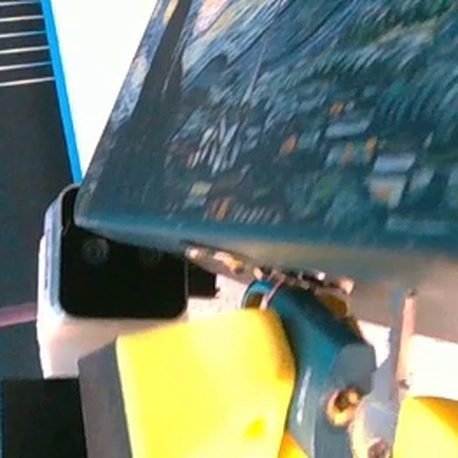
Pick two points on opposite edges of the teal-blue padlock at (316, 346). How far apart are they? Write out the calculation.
Real size ≈ 3.0 cm
Opposite edges: (294, 285), (352, 448)
Apparent size = √((352 - 294)² + (448 - 285)²) = 173 px
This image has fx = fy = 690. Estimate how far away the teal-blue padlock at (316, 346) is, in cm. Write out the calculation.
Depth = focal length × real size / apparent size = 690 × 3.0 / 173 = 12.0 cm
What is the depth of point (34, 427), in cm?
17.5
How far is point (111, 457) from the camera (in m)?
0.140
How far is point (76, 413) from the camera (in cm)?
18.0
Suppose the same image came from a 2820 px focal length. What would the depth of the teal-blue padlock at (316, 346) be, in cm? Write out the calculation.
Depth = focal length × real size / apparent size = 2820 × 3.0 / 173 = 48.9 cm
